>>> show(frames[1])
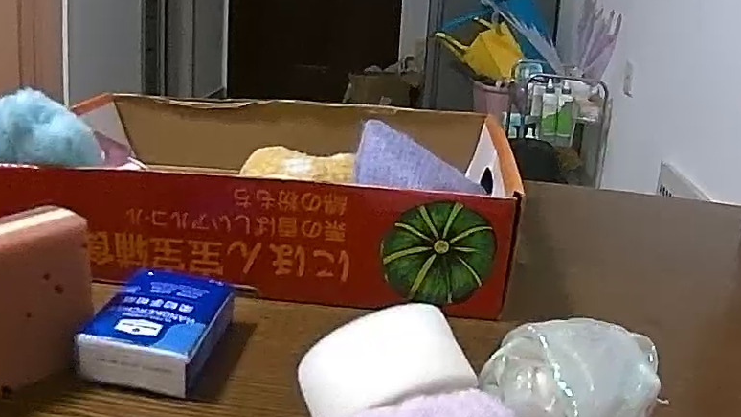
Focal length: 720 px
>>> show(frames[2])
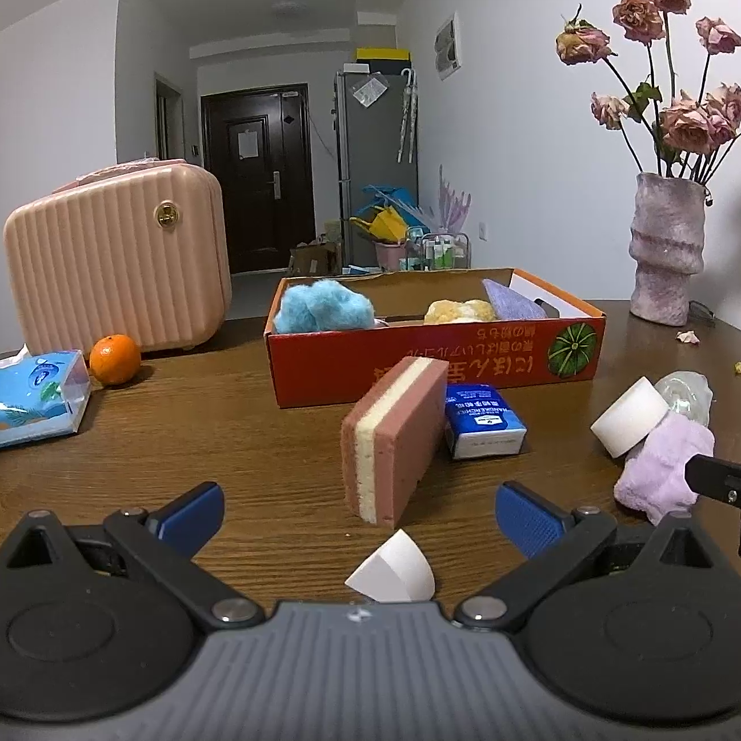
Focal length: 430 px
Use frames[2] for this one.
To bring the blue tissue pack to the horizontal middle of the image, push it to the left.
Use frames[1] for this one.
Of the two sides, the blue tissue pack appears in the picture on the left.
